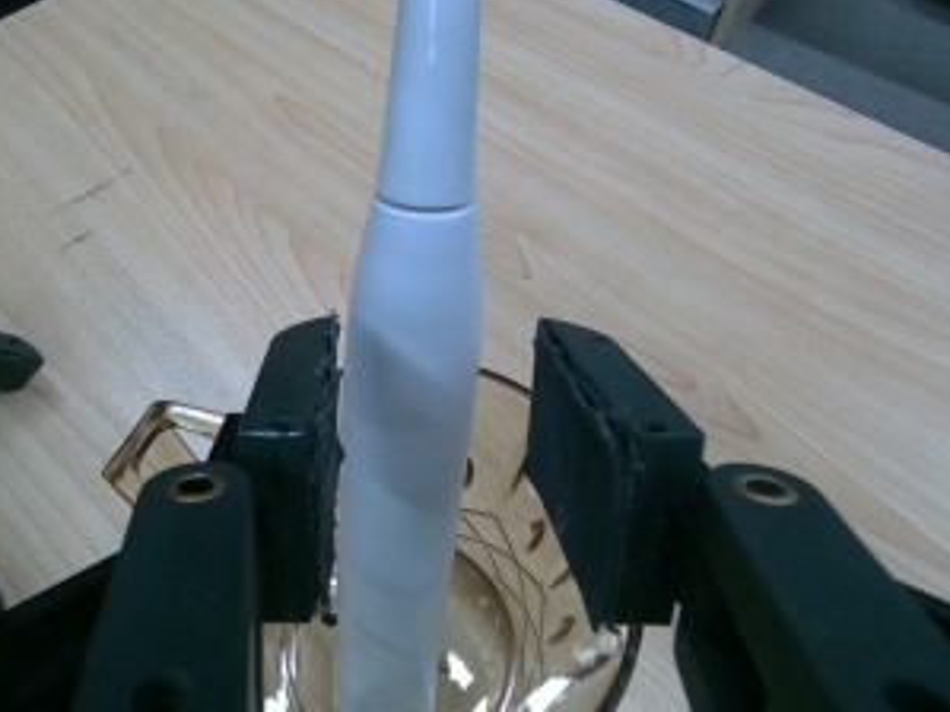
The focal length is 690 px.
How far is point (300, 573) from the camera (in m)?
0.07
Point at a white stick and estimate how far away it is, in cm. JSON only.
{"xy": [414, 328], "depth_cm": 8.9}
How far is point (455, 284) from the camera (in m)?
0.09
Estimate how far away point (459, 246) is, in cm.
8.7
